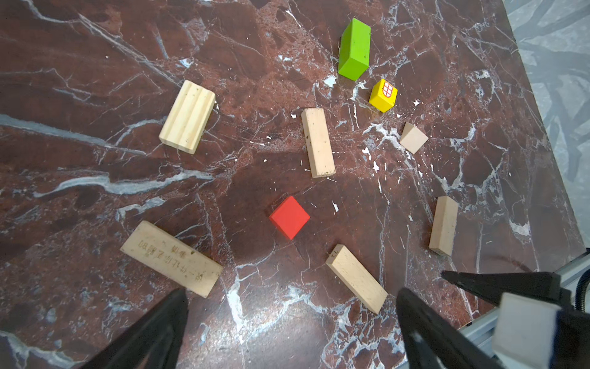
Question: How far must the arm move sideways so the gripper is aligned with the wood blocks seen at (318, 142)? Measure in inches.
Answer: Just about 1.2 in right.

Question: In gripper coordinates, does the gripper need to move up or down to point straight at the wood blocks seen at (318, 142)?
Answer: It's up.

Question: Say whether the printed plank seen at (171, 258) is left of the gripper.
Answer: yep

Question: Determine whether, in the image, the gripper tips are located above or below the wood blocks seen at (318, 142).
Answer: The gripper tips appear below the wood blocks seen at (318, 142) in the image.

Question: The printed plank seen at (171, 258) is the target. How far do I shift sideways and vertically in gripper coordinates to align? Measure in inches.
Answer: Go 3.9 in left and 1.6 in down.

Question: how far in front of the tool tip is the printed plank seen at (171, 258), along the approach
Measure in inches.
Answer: Looks like 2.6 in.

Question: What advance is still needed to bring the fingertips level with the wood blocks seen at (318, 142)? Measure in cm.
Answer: The wood blocks seen at (318, 142): 17.1 cm.

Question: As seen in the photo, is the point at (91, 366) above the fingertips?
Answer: Nope.

